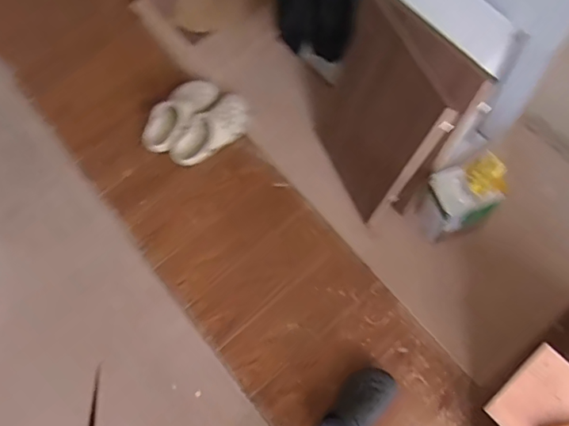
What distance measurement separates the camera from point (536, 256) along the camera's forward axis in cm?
137.0

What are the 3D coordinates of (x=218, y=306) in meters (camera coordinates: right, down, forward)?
(-0.177, 0.249, 1.423)

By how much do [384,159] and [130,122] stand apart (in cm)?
76.4

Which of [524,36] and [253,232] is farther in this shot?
[253,232]

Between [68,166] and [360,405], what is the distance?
3.558ft

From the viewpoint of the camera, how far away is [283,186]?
4.984 feet

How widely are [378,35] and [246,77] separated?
1.965ft

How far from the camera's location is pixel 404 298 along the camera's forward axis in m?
1.444

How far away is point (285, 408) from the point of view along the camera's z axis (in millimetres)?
1304

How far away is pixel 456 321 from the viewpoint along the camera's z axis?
1424 mm

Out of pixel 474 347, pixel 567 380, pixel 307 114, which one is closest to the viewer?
pixel 567 380

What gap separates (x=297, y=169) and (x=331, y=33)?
38.1 centimetres

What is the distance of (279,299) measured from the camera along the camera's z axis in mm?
1413

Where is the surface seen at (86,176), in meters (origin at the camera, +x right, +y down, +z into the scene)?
(-0.574, -0.105, 1.543)

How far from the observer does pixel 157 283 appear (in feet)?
4.752

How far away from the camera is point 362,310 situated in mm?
1376

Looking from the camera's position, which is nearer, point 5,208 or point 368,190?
point 368,190

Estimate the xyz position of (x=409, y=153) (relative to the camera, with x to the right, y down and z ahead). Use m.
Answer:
(0.305, -0.146, 1.297)

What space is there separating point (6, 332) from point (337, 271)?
0.889m

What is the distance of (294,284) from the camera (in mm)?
1423

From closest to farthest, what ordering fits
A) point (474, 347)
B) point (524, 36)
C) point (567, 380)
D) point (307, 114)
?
point (567, 380) < point (524, 36) < point (474, 347) < point (307, 114)

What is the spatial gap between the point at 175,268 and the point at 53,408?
46.0 cm

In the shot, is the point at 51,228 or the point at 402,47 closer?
the point at 402,47
